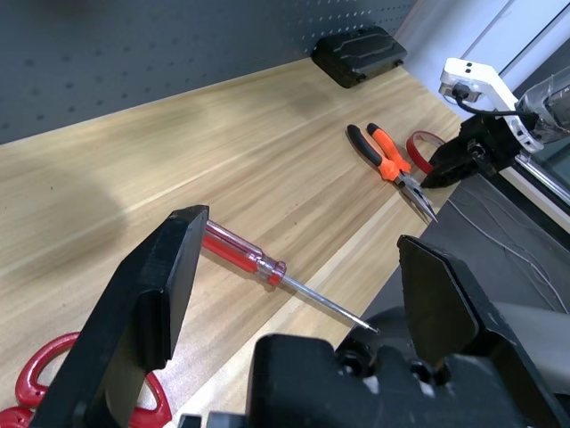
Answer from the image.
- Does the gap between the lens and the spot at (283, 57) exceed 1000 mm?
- no
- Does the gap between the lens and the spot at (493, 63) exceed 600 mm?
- yes
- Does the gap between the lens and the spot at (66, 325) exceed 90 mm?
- yes
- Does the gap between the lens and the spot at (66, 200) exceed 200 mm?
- yes
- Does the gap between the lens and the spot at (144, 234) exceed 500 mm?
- no
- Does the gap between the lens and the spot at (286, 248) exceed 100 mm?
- yes
